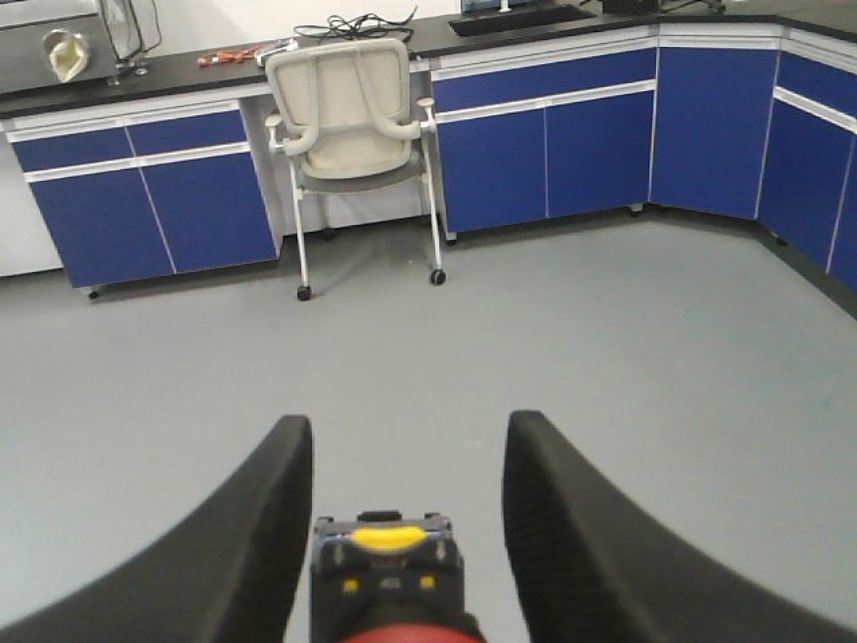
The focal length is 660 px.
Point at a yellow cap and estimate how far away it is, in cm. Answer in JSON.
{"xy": [379, 539], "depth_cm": 13.4}
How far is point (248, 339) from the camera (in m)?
2.189
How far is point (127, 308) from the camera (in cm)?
249.5
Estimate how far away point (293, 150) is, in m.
2.147
